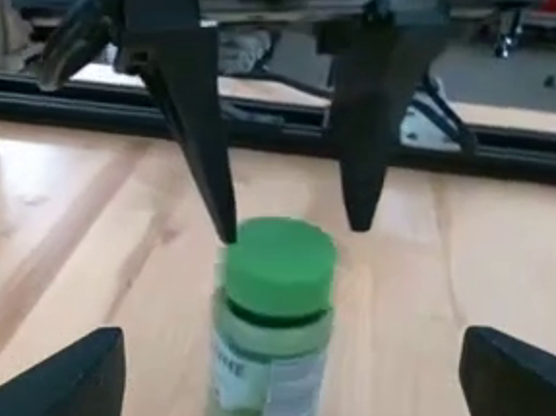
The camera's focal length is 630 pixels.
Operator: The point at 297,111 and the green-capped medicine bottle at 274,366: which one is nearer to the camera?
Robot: The green-capped medicine bottle at 274,366.
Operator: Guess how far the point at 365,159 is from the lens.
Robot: 24.3cm.
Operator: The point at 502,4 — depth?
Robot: 22.5cm.
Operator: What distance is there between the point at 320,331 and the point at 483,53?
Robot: 432.3cm.
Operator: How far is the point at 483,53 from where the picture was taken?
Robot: 422.5cm.
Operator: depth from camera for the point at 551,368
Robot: 8.8cm.
